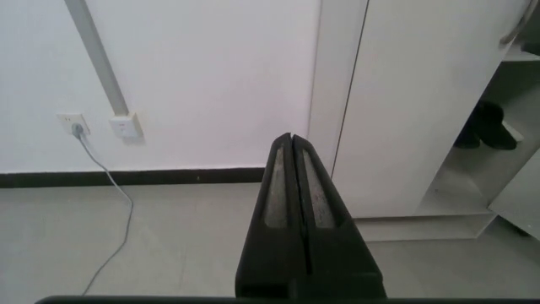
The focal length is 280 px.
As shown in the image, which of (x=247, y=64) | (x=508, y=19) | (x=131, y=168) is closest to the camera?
(x=508, y=19)

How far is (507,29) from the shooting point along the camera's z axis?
17.85 inches

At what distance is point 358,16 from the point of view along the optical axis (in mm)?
424

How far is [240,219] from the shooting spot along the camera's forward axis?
930 mm

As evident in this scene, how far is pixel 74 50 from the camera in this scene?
720 mm

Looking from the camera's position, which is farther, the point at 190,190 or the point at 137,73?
the point at 190,190

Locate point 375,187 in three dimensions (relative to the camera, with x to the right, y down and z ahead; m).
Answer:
(0.273, 0.079, 0.691)

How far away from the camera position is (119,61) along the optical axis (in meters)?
0.743

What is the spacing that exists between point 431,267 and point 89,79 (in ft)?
3.756

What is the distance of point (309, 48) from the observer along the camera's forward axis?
0.742m

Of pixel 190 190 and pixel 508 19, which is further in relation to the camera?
pixel 190 190

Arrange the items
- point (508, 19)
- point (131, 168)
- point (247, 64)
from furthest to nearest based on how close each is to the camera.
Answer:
point (131, 168) > point (247, 64) > point (508, 19)

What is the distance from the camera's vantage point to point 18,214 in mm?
936

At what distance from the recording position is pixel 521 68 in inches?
26.85

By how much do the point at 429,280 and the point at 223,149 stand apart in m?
0.754

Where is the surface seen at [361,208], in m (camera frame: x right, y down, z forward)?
(0.257, 0.142, 0.745)

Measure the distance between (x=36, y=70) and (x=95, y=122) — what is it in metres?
0.191

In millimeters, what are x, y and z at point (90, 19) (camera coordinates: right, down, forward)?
(-432, -334, 675)

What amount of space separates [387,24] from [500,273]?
0.855m

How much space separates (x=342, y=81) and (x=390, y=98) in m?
0.104

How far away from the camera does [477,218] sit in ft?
2.786

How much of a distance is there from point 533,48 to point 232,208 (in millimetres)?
843

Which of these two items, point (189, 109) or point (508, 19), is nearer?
point (508, 19)
